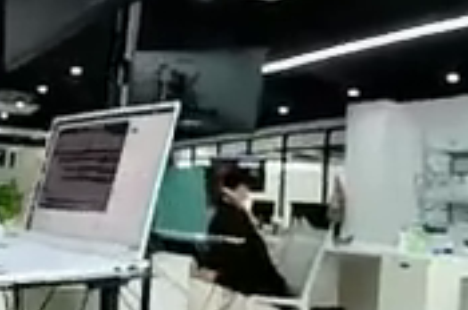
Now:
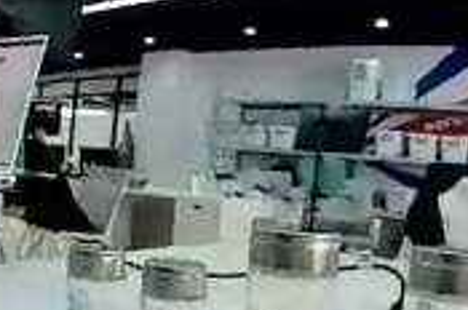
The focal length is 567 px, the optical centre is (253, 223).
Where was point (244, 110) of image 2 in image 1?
[453, 160]
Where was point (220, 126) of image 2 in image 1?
[429, 178]
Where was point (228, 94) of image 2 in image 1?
[436, 144]
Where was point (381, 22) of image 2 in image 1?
out of view
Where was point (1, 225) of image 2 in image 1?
[189, 289]
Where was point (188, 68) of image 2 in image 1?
[395, 118]
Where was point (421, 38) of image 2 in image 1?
out of view
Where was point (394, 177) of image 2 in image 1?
out of view
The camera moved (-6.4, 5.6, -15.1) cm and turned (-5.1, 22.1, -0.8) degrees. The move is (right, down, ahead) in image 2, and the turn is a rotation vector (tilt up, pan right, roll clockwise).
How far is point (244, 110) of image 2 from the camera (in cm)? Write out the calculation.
Match in image 1: (453, 160)
Lens distortion: too large to triangulate
Estimated depth ≈ 579.0 cm
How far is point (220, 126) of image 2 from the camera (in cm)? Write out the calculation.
Match in image 1: (429, 178)
Lens distortion: too large to triangulate
Estimated depth ≈ 586.2 cm
